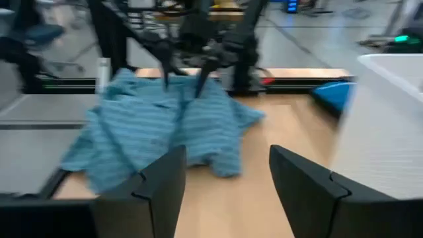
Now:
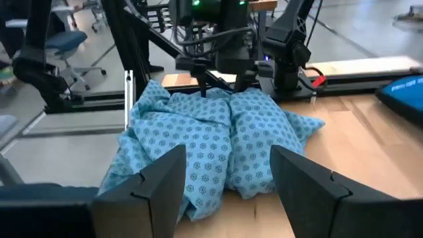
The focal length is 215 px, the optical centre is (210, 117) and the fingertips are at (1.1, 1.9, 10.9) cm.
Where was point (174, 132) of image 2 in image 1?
[132, 112]
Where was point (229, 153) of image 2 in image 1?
[174, 132]
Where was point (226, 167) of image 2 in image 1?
[169, 143]
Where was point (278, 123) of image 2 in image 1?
[222, 111]
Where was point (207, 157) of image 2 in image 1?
[155, 134]
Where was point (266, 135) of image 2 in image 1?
[208, 121]
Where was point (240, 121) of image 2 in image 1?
[189, 108]
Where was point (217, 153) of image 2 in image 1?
[163, 131]
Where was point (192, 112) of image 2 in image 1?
[152, 96]
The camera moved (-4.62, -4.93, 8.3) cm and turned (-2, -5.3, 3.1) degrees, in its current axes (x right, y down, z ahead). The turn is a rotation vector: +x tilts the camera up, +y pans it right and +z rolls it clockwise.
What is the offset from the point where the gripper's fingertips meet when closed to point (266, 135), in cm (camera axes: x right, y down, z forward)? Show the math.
In image 1: (208, 121)
Lens distortion: small
With the camera's turn undone = (208, 121) rotated by (2, 5.3, -3.1) degrees = (228, 113)
Shift in x = 228 − 266 = -38 px
Pixels from centre = 228 − 210 = 18 px
Depth = (focal length × move right − pixels from centre × move ahead) ÷ shift = (215 × (-4.62) − 18 × 8.3) ÷ (-38) = (-993.3 − 149.4) ÷ (-38) = -1142.7 ÷ (-38) = 30.1 cm
Right of the camera = (x − centre x) × depth ÷ focal length = (266 − 210) × 30.1 ÷ 215 = 7.8 cm
Down from the camera = (y − centre y) × depth ÷ focal length = (135 − 117) × 30.1 ÷ 215 = 2.5 cm
Offset = (right, down, depth) − fingertips = (7.8, 2.5, 30.1) − (1.1, 1.9, 10.9) = (6.7, 0.6, 19.2) cm
Between the fingers? no
